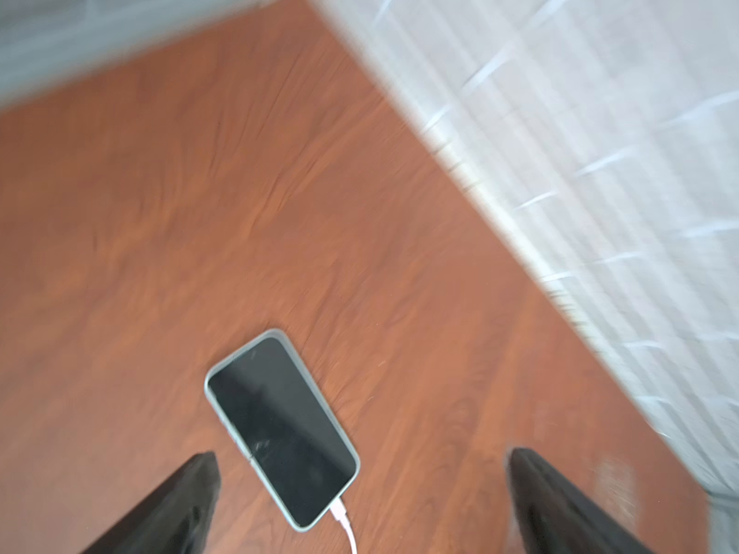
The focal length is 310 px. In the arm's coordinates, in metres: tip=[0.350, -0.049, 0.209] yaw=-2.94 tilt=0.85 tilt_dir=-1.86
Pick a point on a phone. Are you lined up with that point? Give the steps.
Phone: pixel (266, 399)
Spot straight below the gripper: (256, 401)
Gap right in the image ≈ 0.008 m
Gap up in the image ≈ 0.001 m
Image right, in the arm's axes = (cos(yaw), sin(yaw)) = (cos(-2.94), sin(-2.94)) = (-0.980, -0.200)
Image up, in the arm's axes = (-sin(yaw), cos(yaw)) = (0.200, -0.980)
Move = gap right × image right + gap up × image up = 0.008 × (-0.980, -0.200) + 0.001 × (0.200, -0.980) = (-0.008, -0.003) m
New position = tip + move = (0.350, -0.049) + (-0.008, -0.003) = (0.342, -0.052) m
Length of the move = √((-0.008)² + (-0.003)²) = 0.009 m
Lined up (within 0.02 m)? 0.009 < 0.02, so yes
